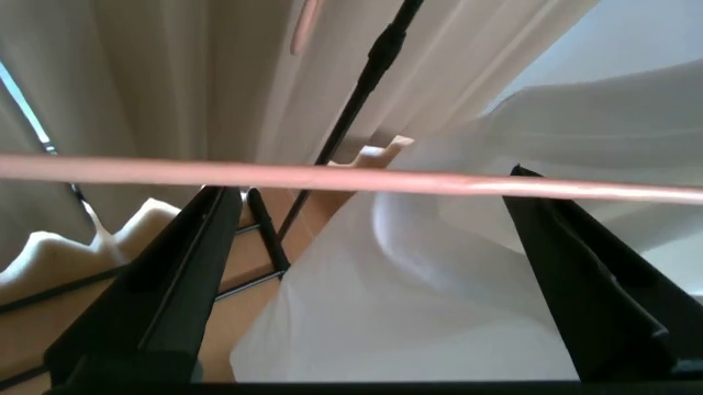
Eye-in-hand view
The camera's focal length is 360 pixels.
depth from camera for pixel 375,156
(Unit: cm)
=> It's 131.7 centimetres away.
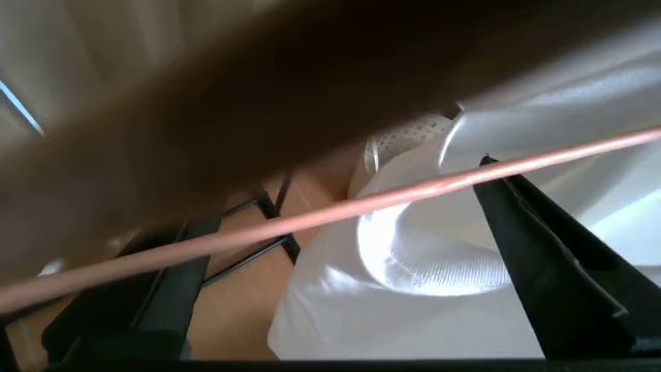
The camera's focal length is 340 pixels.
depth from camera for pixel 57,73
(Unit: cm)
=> It's 50.0 centimetres away.
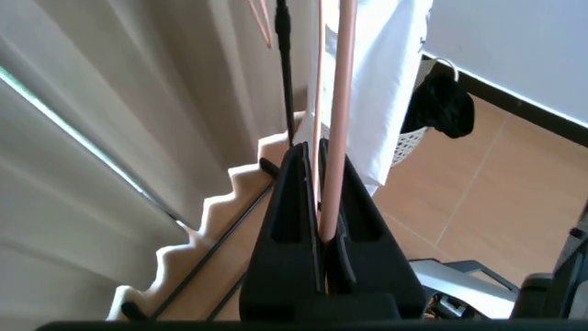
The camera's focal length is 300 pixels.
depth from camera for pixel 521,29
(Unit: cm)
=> It's 116.6 centimetres away.
